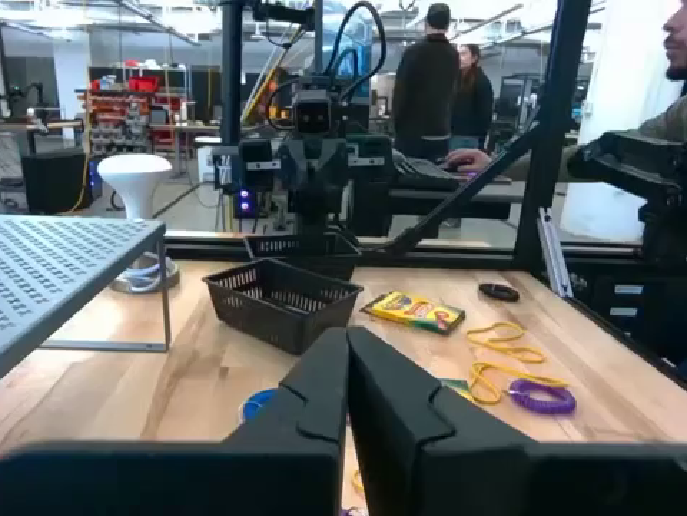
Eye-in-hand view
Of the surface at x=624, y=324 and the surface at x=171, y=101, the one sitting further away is the surface at x=171, y=101.
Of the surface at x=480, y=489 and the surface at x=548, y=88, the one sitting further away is the surface at x=548, y=88.
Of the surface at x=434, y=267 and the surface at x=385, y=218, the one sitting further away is the surface at x=385, y=218.
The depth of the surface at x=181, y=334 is 20 in.
